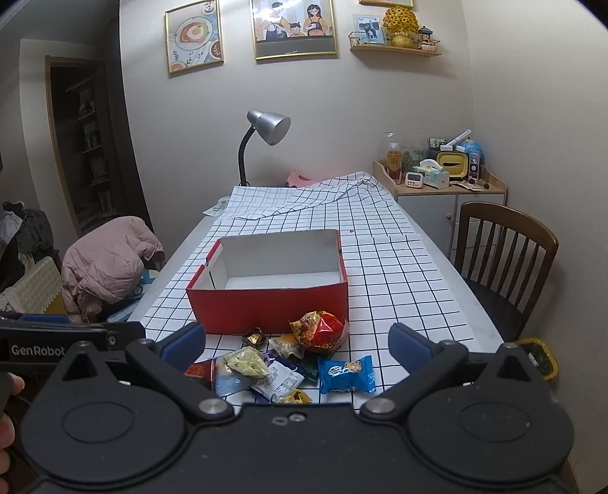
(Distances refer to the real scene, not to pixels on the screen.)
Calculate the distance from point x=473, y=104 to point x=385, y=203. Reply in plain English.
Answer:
Approximately 34.4 inches.
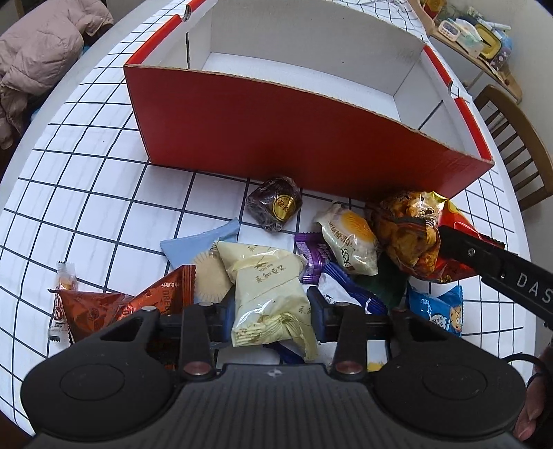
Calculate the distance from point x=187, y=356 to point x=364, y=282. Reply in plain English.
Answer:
Approximately 6.2 inches.
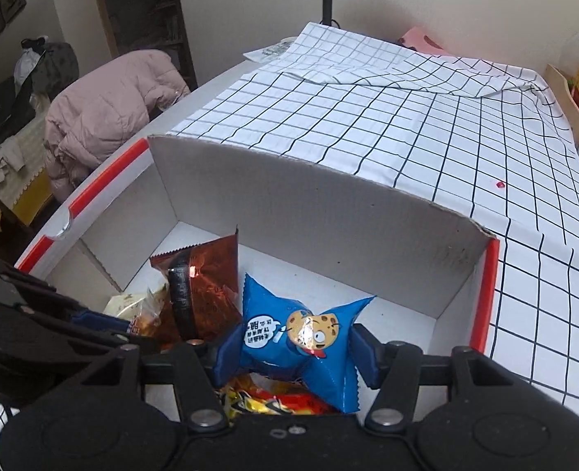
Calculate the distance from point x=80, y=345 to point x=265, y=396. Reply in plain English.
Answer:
Approximately 3.4 inches.
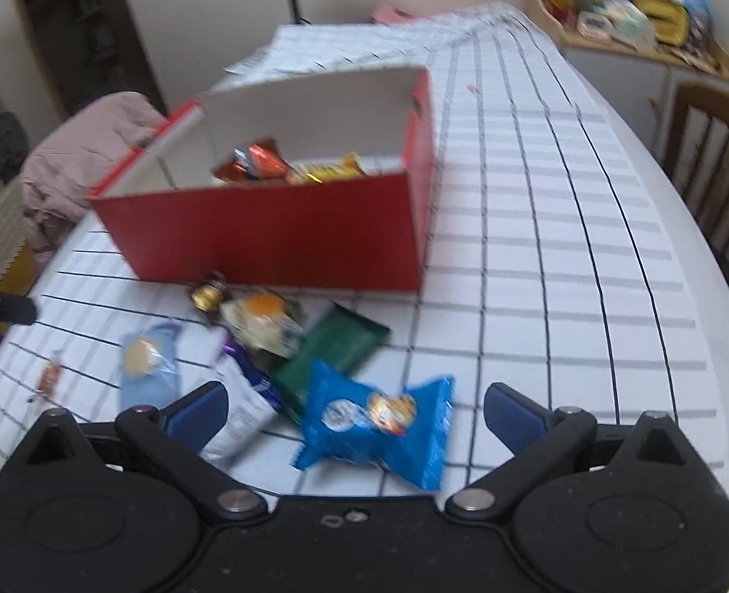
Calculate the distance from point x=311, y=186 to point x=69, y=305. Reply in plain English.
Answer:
Approximately 13.0 inches.
